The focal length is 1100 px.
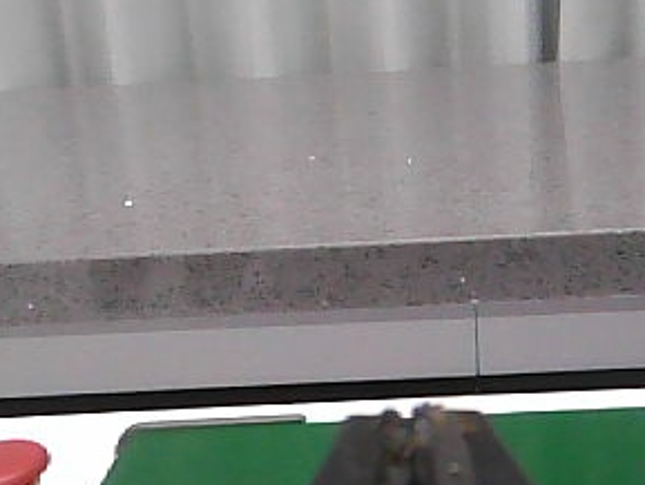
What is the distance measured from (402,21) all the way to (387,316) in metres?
0.543

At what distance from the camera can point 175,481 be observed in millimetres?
429

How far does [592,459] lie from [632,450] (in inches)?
0.65

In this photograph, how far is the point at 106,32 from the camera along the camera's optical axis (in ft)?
3.619

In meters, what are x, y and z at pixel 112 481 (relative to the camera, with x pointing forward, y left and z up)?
(0.435, 0.081, -0.092)

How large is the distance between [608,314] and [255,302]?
200 mm

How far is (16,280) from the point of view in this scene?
24.80 inches

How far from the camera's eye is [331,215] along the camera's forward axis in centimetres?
66.6

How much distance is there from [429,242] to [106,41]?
0.606 metres

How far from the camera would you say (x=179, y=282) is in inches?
24.54

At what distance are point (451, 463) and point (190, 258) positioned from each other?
0.529 metres

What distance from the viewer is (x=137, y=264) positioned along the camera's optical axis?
0.621 metres

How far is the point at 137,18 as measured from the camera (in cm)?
108.8

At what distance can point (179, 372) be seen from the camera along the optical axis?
649 mm

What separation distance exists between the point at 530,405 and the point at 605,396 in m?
0.044

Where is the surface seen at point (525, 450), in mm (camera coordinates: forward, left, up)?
(424, -79, -81)

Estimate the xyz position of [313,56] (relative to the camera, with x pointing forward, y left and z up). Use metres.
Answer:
(1.114, 0.009, 0.187)

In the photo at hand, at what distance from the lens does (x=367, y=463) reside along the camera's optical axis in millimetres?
97
